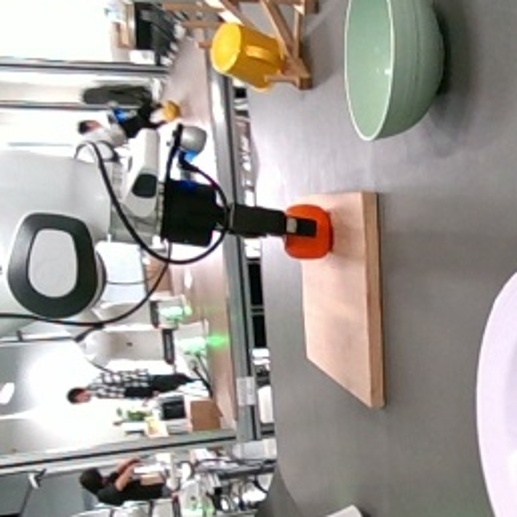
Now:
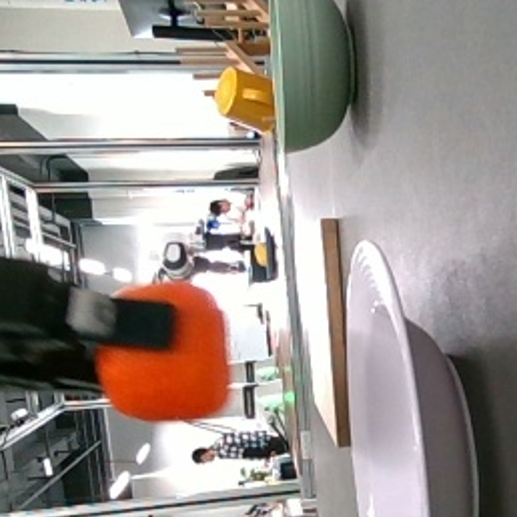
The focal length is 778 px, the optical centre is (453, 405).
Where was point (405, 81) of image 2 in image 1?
out of view
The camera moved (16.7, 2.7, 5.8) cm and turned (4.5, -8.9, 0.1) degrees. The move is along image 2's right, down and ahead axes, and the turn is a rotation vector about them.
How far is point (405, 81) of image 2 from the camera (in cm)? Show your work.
Match in image 1: out of view, so can't triangulate
Depth ≈ 41.5 cm
